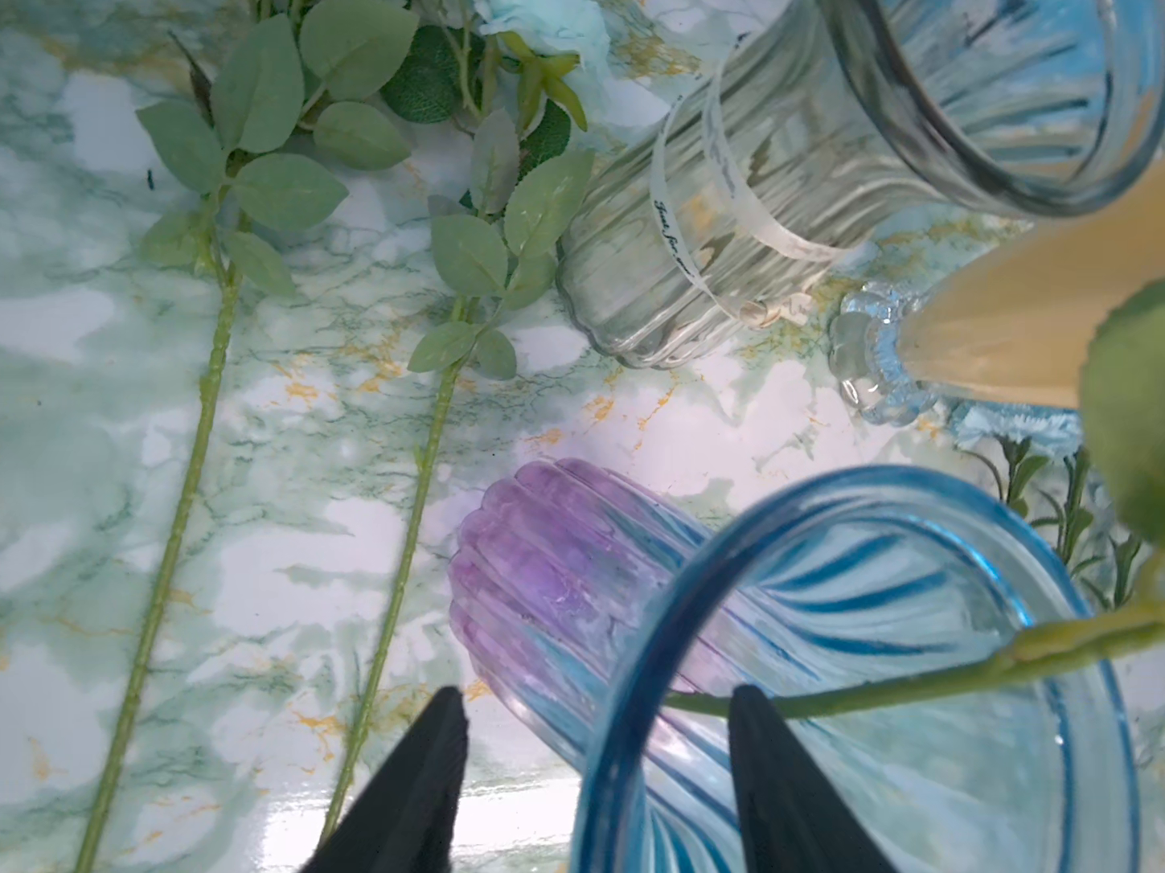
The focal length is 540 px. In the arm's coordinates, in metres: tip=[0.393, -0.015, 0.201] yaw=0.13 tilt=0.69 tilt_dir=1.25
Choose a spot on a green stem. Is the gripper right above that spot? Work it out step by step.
Green stem: pixel (227, 276)
Spot straight below the gripper: (588, 714)
Offset right in the image ≈ -0.106 m
Offset up in the image ≈ 0.123 m
Image right, in the arm's axes = (cos(yaw), sin(yaw)) = (cos(0.13), sin(0.13)) = (0.992, 0.130)
Image up, in the arm's axes = (-sin(yaw), cos(yaw)) = (-0.130, 0.992)
Move = offset right × image right + offset up × image up = -0.106 × (0.992, 0.130) + 0.123 × (-0.130, 0.992) = (-0.121, 0.108) m
New position = tip + move = (0.393, -0.015) + (-0.121, 0.108) = (0.272, 0.093) m
Length of the move = √((-0.121)² + 0.108²) = 0.162 m
Lined up (within 0.02 m)? 0.162 ≥ 0.02, so no
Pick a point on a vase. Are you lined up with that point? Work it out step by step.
Vase: pixel (972, 82)
Spot straight below the gripper: (588, 714)
Offset right in the image ≈ 0.114 m
Offset up in the image ≈ 0.142 m
Image right, in the arm's axes = (cos(yaw), sin(yaw)) = (cos(0.13), sin(0.13)) = (0.992, 0.130)
Image up, in the arm's axes = (-sin(yaw), cos(yaw)) = (-0.130, 0.992)
Move = offset right × image right + offset up × image up = 0.114 × (0.992, 0.130) + 0.142 × (-0.130, 0.992) = (0.095, 0.156) m
New position = tip + move = (0.393, -0.015) + (0.095, 0.156) = (0.488, 0.141) m
Length of the move = √(0.095² + 0.156²) = 0.183 m
Lined up (within 0.02 m)? 0.183 ≥ 0.02, so no
